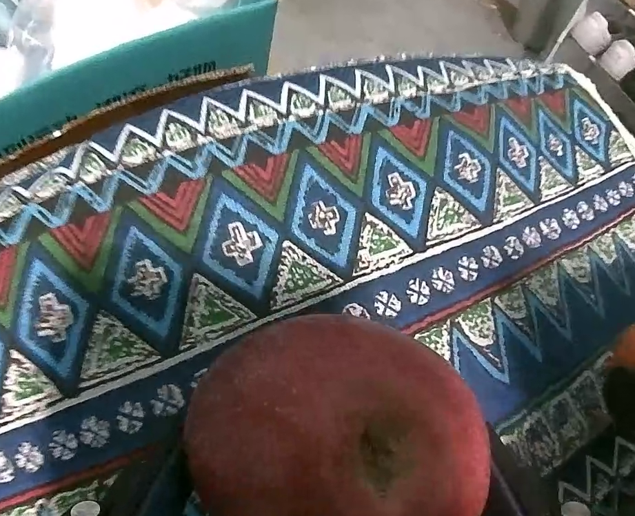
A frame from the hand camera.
Question: How far from the patterned tablecloth at pixel (262, 221) is pixel (48, 415)?
[A] 10.5 cm
[B] 5.3 cm
[C] 1.3 cm
[D] 2.7 cm
Answer: [A] 10.5 cm

Question: Which one is less deep in the scene, pixel (337, 398) or the patterned tablecloth at pixel (262, 221)?
[A] the patterned tablecloth at pixel (262, 221)
[B] pixel (337, 398)
Answer: [B] pixel (337, 398)

Question: Is distance camera to the red apple at pixel (338, 449) smaller than 20 cm?
[A] No
[B] Yes
Answer: [B] Yes

Question: The teal box at pixel (69, 90) and pixel (231, 474): which is further from the camera?
[A] pixel (231, 474)
[B] the teal box at pixel (69, 90)
Answer: [B] the teal box at pixel (69, 90)

Question: How far off is pixel (188, 350) from whoever took this picture?
[A] 4.2 cm
[B] 24.8 cm
[C] 7.6 cm
[D] 13.7 cm
Answer: [D] 13.7 cm

Question: Based on this photo, what's the distance between the teal box at pixel (69, 90) and pixel (400, 352)?
[A] 8.5 cm
[B] 12.3 cm
[C] 26.1 cm
[D] 17.9 cm
Answer: [C] 26.1 cm

Question: Work out how much farther pixel (72, 135) lies from the camera than pixel (42, 399) does.
[A] 6.8 cm
[B] 13.2 cm
[C] 25.7 cm
Answer: [B] 13.2 cm

Question: Guess how far pixel (48, 415) is from the lens.
[A] 11.6 cm
[B] 18.2 cm
[C] 28.5 cm
Answer: [A] 11.6 cm

